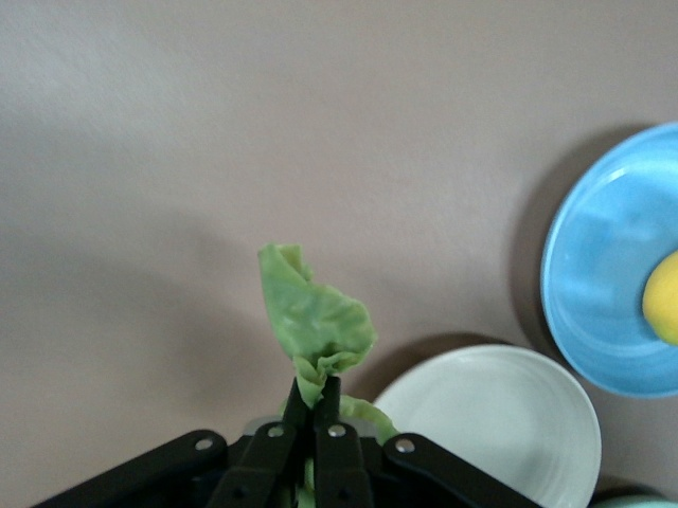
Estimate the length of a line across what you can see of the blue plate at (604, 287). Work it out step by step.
Actual size ≈ 17.1 cm
Opposite edges: (609, 151), (609, 391)
Size in pixels = 391 − 151 = 240 px
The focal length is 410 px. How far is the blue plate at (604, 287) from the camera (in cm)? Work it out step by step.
Depth = focal length × actual size / size in pixels = 410 × 17.1 / 240 = 29.2 cm
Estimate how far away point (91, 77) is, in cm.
23.9
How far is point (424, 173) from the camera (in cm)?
27.6
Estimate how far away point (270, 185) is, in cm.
26.4
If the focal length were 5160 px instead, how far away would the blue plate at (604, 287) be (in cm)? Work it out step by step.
Depth = focal length × actual size / size in pixels = 5160 × 17.1 / 240 = 367.7 cm
